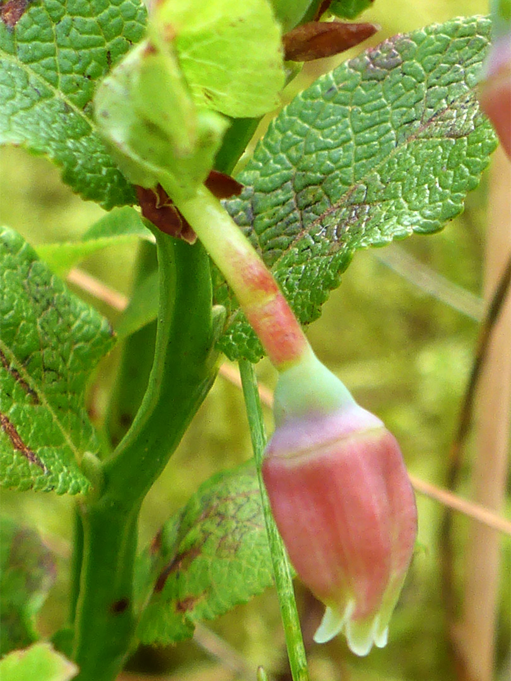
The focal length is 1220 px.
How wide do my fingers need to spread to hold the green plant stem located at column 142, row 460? I'd put it at 2 millimetres.
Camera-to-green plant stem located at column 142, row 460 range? Roughly 31 millimetres.
